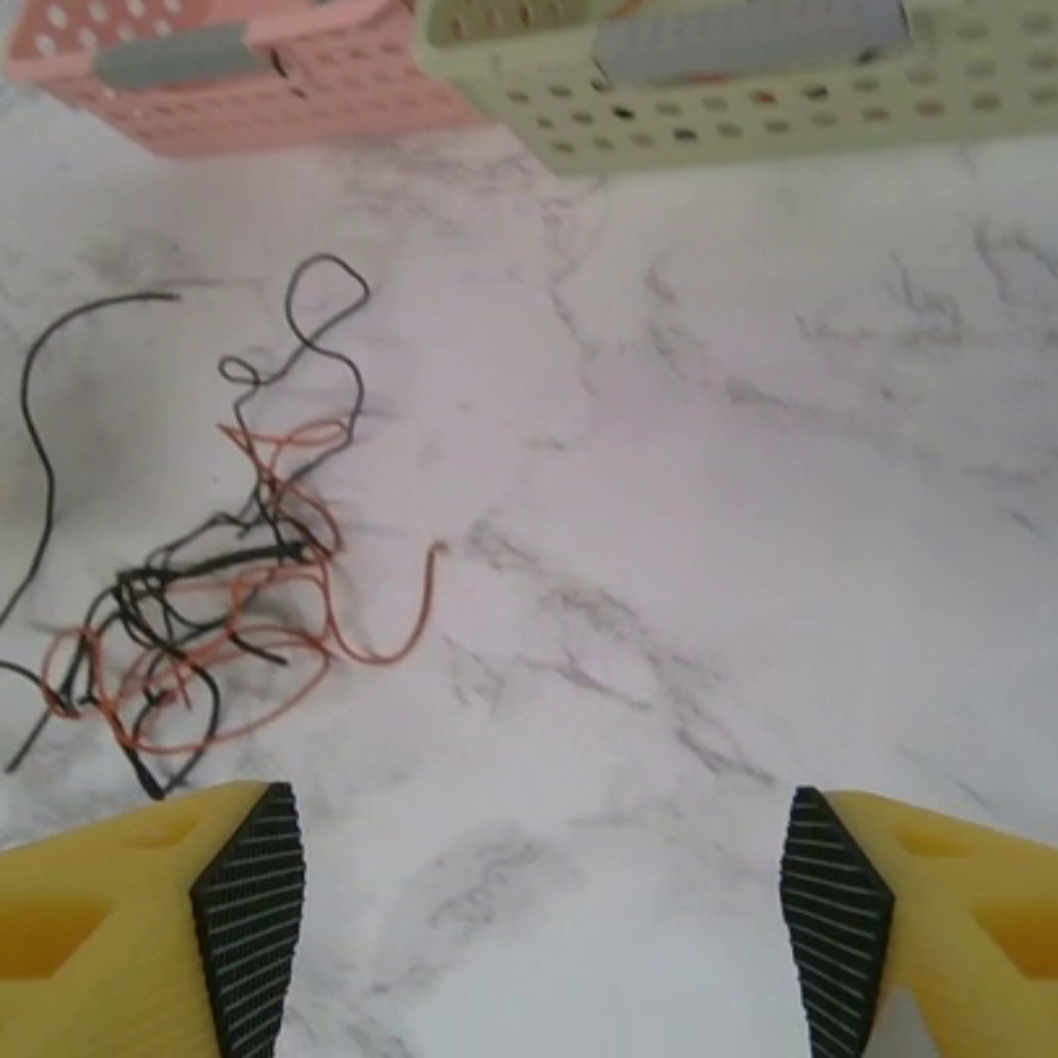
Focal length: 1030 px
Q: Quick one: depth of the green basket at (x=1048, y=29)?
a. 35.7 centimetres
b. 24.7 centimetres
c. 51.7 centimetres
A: b.
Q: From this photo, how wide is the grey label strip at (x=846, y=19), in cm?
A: 1.6 centimetres
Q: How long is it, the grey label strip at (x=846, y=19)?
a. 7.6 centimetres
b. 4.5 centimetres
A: a.
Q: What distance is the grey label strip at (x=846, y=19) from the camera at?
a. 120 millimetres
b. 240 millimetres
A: b.
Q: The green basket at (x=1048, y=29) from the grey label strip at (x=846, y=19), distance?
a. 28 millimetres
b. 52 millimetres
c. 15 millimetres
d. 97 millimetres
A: b.
